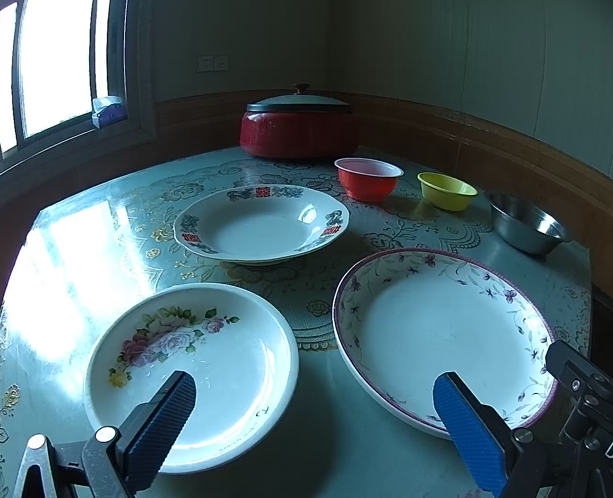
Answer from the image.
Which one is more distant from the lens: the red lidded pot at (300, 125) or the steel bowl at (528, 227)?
The red lidded pot
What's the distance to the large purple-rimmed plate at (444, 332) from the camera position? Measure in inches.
Around 8.2in
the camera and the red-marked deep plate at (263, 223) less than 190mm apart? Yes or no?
No
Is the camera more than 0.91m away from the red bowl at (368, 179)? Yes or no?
No
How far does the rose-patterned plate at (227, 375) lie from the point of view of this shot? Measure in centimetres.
Around 17.2cm
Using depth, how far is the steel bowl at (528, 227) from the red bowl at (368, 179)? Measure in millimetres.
Around 251mm
